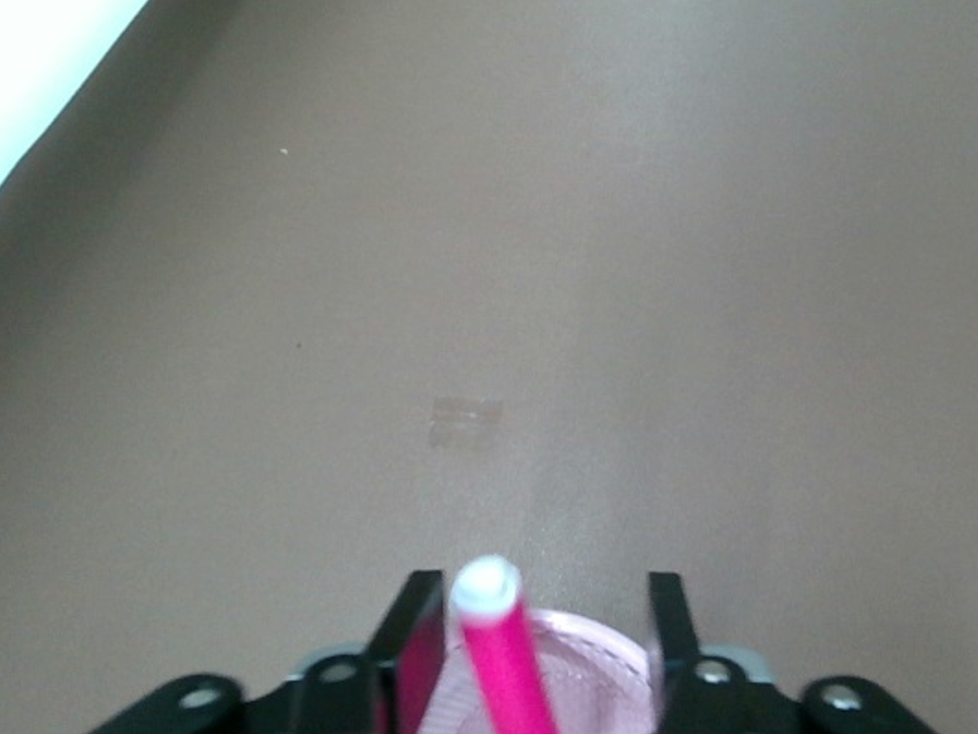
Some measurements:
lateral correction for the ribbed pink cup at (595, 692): Right.
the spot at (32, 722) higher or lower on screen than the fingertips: Lower.
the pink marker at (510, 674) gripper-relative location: Left by 0.007 metres, down by 0.013 metres, back by 0.005 metres.
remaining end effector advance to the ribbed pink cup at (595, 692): 0.029 metres.
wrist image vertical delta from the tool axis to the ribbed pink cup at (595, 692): Down by 0.038 metres.
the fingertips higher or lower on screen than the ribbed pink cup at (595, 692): Higher.
